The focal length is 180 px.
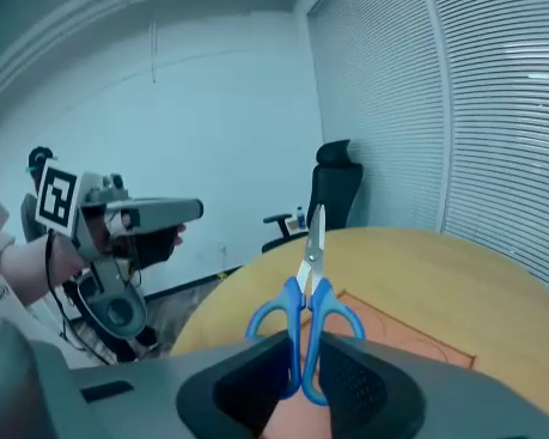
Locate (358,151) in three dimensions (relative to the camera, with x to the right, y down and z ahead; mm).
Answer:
(560, -492, 1151)

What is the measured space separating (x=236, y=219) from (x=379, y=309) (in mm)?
1713

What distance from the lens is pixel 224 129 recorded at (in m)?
1.603

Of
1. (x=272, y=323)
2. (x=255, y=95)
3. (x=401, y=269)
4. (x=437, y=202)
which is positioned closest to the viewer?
(x=272, y=323)

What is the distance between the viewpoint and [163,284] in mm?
1883

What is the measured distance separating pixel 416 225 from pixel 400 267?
56.0 centimetres

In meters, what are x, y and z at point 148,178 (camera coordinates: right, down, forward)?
(-1.186, -0.405, 1.607)

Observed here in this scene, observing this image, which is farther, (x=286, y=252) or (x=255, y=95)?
(x=255, y=95)

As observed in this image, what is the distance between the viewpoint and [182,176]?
165.8 centimetres

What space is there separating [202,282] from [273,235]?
3.198 feet

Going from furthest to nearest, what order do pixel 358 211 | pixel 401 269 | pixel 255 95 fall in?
pixel 255 95 > pixel 358 211 > pixel 401 269

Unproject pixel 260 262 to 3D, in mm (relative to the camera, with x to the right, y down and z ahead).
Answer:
(-53, 149, 625)

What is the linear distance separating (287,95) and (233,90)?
48.5 cm

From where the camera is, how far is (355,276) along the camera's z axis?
435 millimetres

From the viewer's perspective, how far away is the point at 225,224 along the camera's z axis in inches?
72.79

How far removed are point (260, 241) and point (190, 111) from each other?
1412 millimetres

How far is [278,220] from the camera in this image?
58.22 inches

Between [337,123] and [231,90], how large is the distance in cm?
99.1

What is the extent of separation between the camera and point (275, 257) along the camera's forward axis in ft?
2.082

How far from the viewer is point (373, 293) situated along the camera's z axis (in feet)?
1.178

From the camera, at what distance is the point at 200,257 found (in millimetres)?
1892

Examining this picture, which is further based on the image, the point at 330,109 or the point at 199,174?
the point at 199,174
